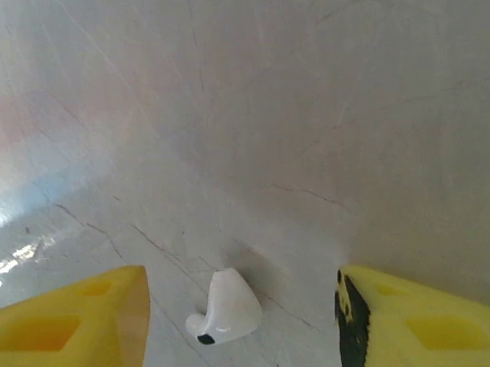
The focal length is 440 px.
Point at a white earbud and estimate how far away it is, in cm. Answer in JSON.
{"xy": [233, 317], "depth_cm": 10.5}
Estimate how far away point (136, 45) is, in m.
0.113
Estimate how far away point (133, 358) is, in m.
0.080
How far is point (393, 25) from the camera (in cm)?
7.5
